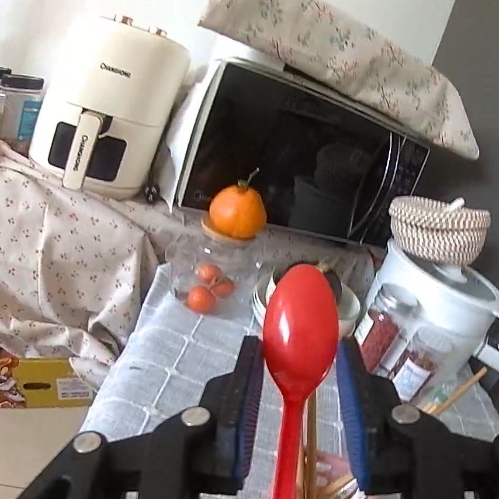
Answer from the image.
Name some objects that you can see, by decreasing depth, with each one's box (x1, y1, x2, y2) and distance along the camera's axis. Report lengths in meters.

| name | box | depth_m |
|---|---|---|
| black microwave oven | [158, 60, 468, 248] | 0.622 |
| clear glass bowl | [166, 236, 257, 317] | 0.540 |
| woven basket | [389, 196, 491, 266] | 0.524 |
| orange pumpkin | [209, 169, 267, 240] | 0.472 |
| glass spice jar | [354, 284, 418, 373] | 0.468 |
| white air fryer | [29, 17, 190, 199] | 0.462 |
| glass spice jar | [390, 326, 452, 402] | 0.441 |

